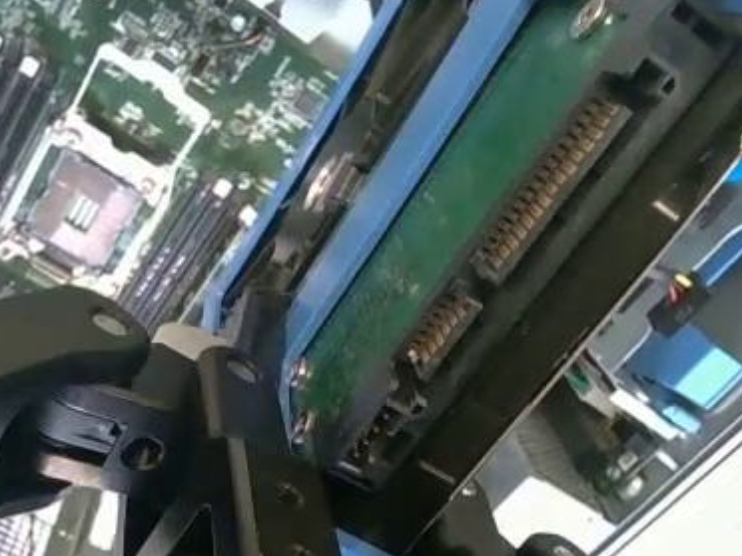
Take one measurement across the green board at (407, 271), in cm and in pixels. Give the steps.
Actual size: about 6.1 cm
Edge pixels: (311, 412), (571, 34)
Size in pixels = sqrt((571 - 311)^2 + (412 - 34)^2) = 459 px
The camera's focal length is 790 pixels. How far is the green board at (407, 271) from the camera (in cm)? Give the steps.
Distance = focal length * actual size / size in pixels = 790 * 6.1 / 459 = 10.5 cm
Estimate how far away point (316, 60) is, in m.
0.42
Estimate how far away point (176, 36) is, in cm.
41.1
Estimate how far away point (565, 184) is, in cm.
9.2
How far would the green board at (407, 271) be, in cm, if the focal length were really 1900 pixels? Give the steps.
Distance = focal length * actual size / size in pixels = 1900 * 6.1 / 459 = 25.3 cm
